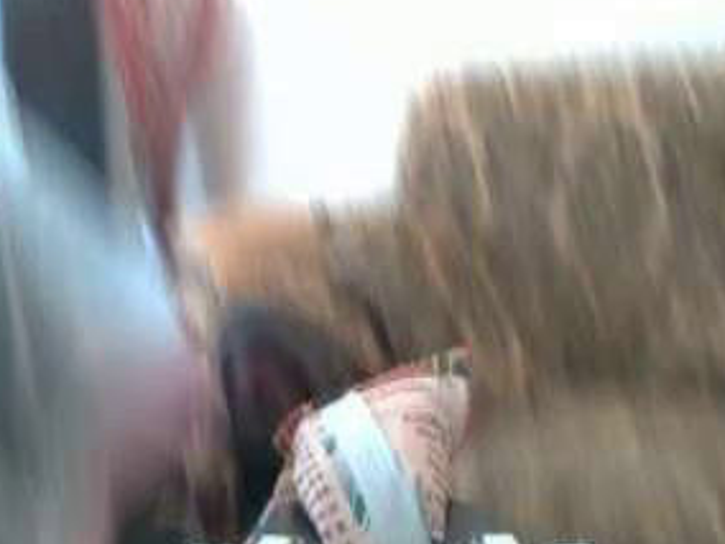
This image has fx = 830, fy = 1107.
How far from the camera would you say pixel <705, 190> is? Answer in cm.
86.9
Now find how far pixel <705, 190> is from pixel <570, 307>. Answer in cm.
16.4
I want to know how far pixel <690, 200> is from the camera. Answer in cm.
87.6
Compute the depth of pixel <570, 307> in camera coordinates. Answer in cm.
92.0
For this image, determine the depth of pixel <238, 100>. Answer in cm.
146.7
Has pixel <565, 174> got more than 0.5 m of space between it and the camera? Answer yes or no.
yes
